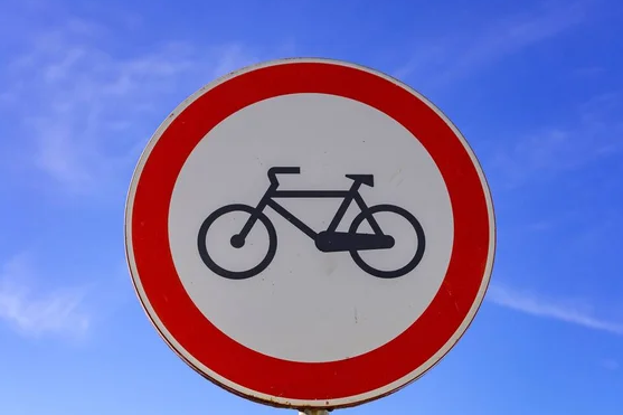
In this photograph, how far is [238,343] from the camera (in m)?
1.22

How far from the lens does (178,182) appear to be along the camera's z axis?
1.36 meters

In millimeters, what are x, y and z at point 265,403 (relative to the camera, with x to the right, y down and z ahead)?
(-71, 303, 1180)

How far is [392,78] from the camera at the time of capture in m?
1.48

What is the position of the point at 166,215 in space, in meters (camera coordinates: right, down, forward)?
(-0.25, 0.01, 1.32)

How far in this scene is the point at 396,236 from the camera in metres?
1.34

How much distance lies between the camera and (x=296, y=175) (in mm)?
1373

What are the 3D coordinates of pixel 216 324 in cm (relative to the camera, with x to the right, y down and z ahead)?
(-15, 19, 123)

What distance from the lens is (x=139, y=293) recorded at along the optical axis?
125cm

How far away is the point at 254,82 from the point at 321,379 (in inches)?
22.7

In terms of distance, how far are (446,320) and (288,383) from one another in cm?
28

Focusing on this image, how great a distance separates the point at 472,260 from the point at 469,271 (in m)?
0.02

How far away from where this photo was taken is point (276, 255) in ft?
4.23

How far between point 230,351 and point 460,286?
1.30 ft

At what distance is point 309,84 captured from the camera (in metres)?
1.45

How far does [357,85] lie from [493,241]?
1.32 ft

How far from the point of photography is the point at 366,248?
4.33 feet

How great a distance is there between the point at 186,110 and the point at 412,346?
23.5 inches
